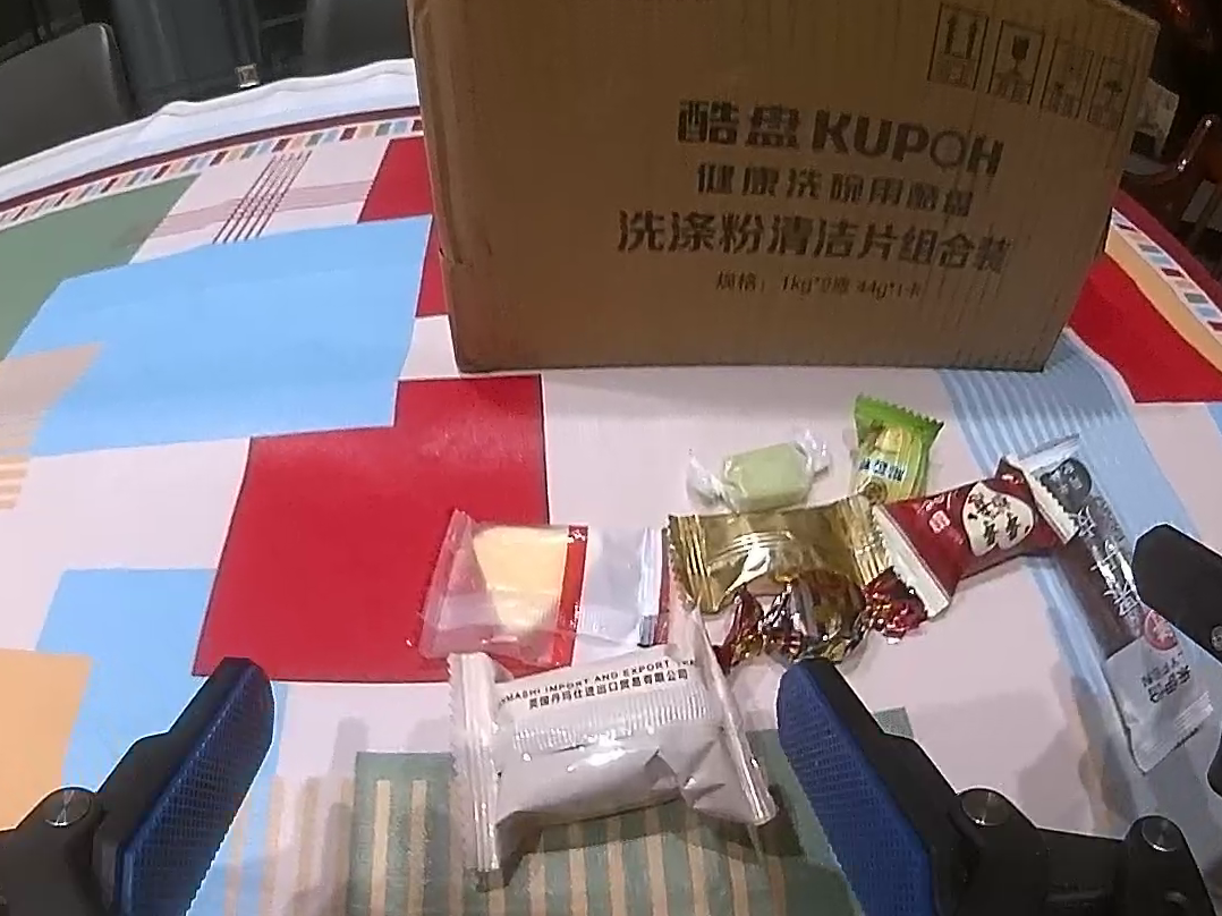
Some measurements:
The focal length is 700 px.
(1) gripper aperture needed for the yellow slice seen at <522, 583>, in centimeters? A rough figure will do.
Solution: 2
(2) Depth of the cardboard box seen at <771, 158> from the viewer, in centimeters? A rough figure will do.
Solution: 17
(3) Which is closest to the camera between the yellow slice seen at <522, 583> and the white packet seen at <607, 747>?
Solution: white packet
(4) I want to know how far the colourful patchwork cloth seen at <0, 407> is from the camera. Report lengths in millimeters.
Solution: 246
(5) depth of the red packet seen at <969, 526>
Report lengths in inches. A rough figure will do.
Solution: 6
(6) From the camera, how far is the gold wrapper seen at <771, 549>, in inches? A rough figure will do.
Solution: 7
